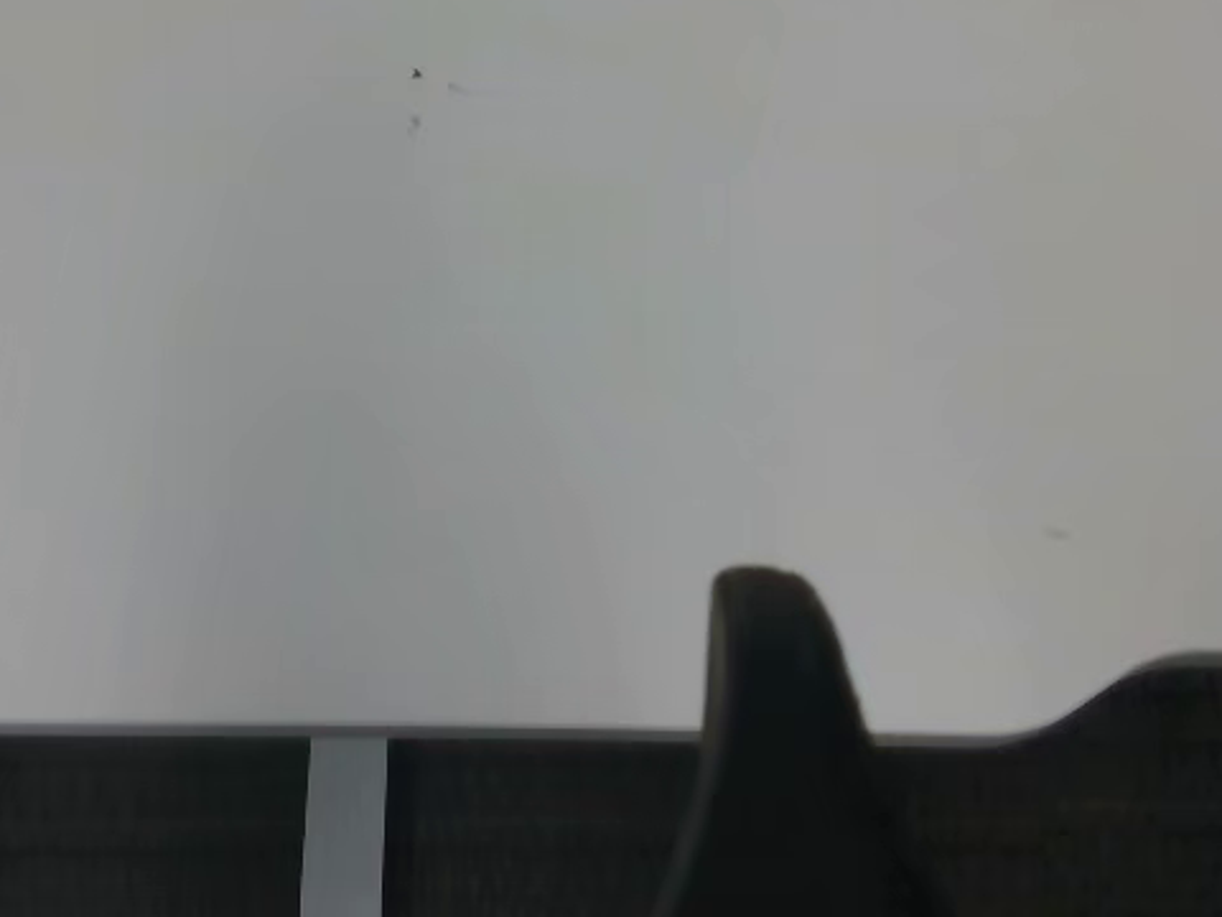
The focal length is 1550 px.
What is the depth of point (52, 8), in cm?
59.4
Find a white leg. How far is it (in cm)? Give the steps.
Location: (342, 826)
Endpoints: (306, 826), (382, 829)
Apparent span = √((382 − 306)² + (829 − 826)²) = 76 px
Real span ≈ 6.1 cm
Distance = focal length × real span ÷ apparent span = 1550 × 6.1 ÷ 76 = 124.4 cm
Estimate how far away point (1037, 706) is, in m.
0.462
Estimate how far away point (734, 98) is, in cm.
56.1
